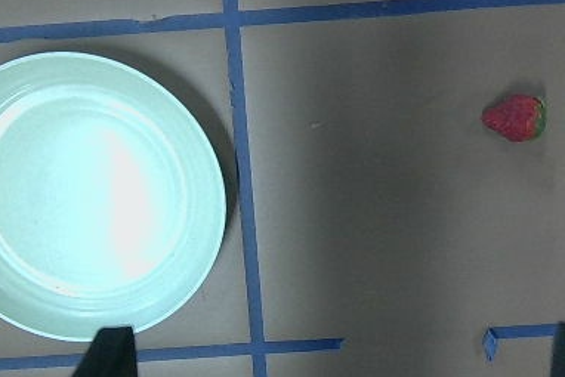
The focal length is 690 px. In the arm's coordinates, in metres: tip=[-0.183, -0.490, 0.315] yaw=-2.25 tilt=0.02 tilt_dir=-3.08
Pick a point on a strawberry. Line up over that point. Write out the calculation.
Strawberry: at (519, 119)
Spot straight below the gripper: (313, 130)
Offset right in the image ≈ 0.129 m
Offset up in the image ≈ 0.009 m
Image right, in the arm's axes = (cos(yaw), sin(yaw)) = (cos(-2.25), sin(-2.25)) = (-0.628, -0.778)
Image up, in the arm's axes = (-sin(yaw), cos(yaw)) = (0.778, -0.628)
Move = offset right * image right + offset up * image up = 0.129 * (-0.628, -0.778) + 0.009 * (0.778, -0.628) = (-0.074, -0.106) m
Target = tip + move = (-0.183, -0.490) + (-0.074, -0.106) = (-0.257, -0.596) m
Distance to move = sqrt((-0.074)^2 + (-0.106)^2) = 0.129 m
Lined up to begin with (within 0.02 m)? 0.129 >= 0.02, so no
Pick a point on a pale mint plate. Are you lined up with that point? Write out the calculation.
Pale mint plate: at (76, 187)
Spot straight below the gripper: (313, 130)
Offset right in the image ≈ -0.161 m
Offset up in the image ≈ -0.035 m
Image right, in the arm's axes = (cos(yaw), sin(yaw)) = (cos(-2.25), sin(-2.25)) = (-0.628, -0.778)
Image up, in the arm's axes = (-sin(yaw), cos(yaw)) = (0.778, -0.628)
Move = offset right * image right + offset up * image up = -0.161 * (-0.628, -0.778) + (-0.035) * (0.778, -0.628) = (0.074, 0.147) m
Target = tip + move = (-0.183, -0.490) + (0.074, 0.147) = (-0.109, -0.343) m
Distance to move = sqrt(0.074^2 + 0.147^2) = 0.165 m
Lined up (within 0.02 m)? 0.165 >= 0.02, so no
